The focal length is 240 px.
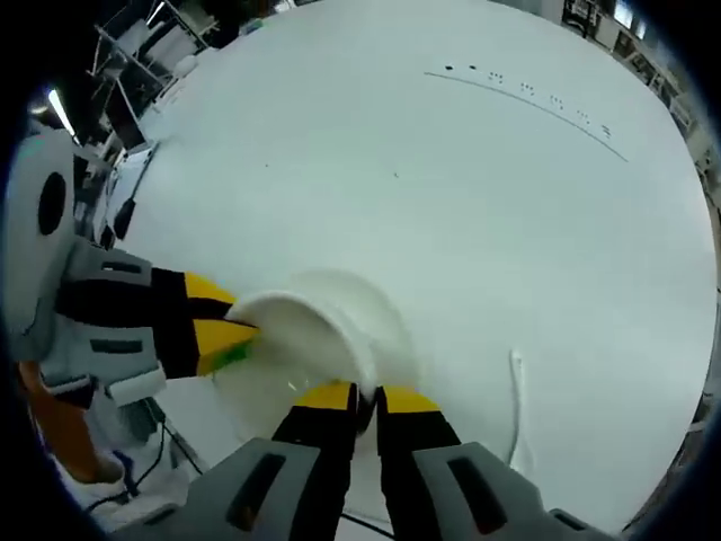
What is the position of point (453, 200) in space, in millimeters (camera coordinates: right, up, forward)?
(69, 57, 174)

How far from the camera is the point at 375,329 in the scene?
166 mm

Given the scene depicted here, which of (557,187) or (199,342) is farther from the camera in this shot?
(557,187)

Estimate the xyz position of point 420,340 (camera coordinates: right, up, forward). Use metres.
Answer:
(0.039, -0.049, 0.161)

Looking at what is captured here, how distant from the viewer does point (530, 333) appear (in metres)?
0.14

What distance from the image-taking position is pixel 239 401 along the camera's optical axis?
12.4cm

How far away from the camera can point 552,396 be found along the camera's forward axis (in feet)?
0.41

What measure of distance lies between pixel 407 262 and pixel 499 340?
91 mm

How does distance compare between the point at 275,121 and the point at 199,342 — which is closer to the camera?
the point at 199,342

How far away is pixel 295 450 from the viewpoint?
5.3 centimetres

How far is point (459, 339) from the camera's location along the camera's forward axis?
15.5 cm

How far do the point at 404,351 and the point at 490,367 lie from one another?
6.6 cm

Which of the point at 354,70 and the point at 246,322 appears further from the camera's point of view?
the point at 354,70

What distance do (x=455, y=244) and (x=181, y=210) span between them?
13.86 inches

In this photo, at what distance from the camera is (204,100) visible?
0.34 metres

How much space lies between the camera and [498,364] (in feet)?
0.47

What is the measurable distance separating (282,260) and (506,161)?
0.719 feet
